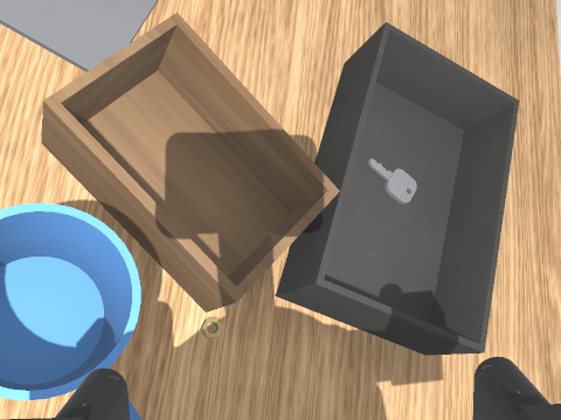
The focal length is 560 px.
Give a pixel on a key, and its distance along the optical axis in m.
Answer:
(395,182), 0.368 m

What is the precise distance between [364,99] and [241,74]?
0.08m

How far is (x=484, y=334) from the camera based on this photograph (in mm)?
308

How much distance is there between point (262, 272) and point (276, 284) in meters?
0.06

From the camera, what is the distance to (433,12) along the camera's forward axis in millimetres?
434

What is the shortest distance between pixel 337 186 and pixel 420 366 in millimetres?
132

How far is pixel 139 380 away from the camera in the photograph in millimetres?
280

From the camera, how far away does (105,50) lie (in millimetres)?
313

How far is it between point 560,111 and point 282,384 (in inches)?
13.12

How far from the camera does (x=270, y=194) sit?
13.09 inches

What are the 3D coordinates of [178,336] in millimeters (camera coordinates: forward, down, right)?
(293, 67, -54)

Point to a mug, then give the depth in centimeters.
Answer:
(33,301), 26.6 centimeters

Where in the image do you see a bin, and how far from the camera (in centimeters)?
(186,161), 31.7 centimeters

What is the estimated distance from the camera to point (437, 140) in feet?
1.30

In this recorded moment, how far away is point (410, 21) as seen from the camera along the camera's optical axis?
42.1 cm

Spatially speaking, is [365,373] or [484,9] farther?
[484,9]

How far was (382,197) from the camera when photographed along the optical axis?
36.5 cm

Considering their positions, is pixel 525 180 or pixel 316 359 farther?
pixel 525 180

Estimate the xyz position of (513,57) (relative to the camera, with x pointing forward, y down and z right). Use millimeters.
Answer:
(458, -126, 193)

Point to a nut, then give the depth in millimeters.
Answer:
[216,328], 299 millimeters
